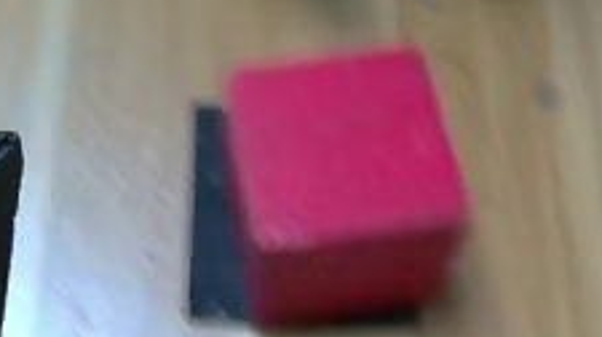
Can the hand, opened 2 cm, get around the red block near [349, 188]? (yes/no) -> No.
